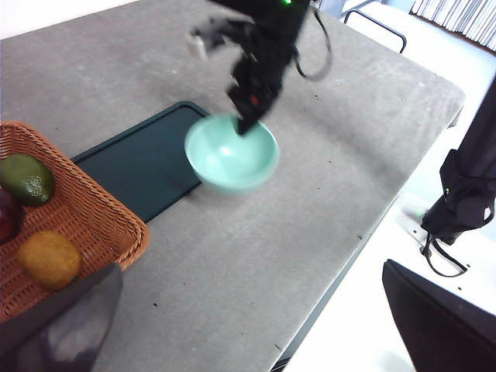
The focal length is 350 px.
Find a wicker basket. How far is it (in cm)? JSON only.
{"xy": [101, 225], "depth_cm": 46.0}
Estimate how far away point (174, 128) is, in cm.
63.2
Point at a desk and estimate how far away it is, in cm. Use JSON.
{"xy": [309, 232], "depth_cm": 54.5}
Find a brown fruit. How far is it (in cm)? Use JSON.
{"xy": [49, 259], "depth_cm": 39.4}
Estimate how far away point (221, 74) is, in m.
0.767
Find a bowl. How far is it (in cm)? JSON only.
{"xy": [232, 151], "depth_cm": 53.9}
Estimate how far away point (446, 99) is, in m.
0.869
